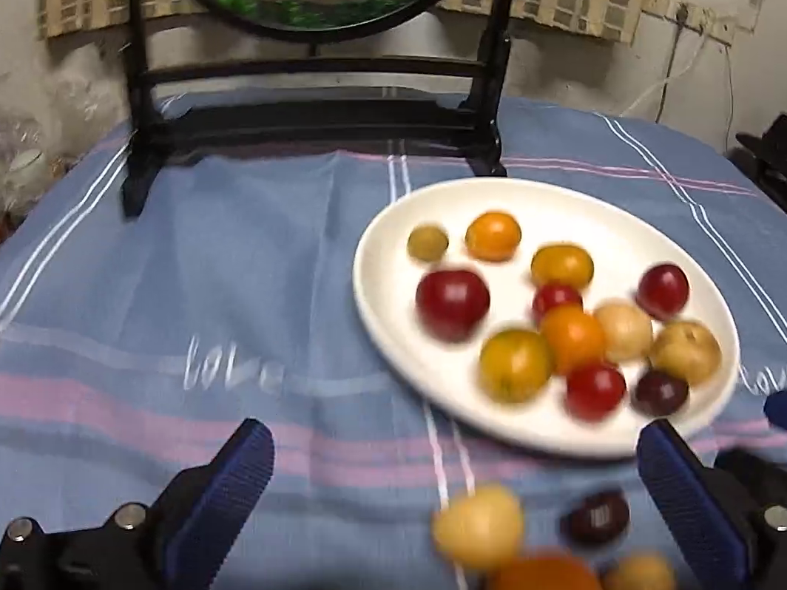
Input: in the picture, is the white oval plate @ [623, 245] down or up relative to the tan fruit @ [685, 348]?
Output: up
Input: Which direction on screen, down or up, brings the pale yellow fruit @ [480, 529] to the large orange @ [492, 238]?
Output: up
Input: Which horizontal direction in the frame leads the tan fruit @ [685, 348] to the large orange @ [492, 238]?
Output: left
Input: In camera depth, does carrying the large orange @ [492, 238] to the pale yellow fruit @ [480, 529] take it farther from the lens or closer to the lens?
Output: closer
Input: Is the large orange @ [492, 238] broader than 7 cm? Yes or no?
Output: no
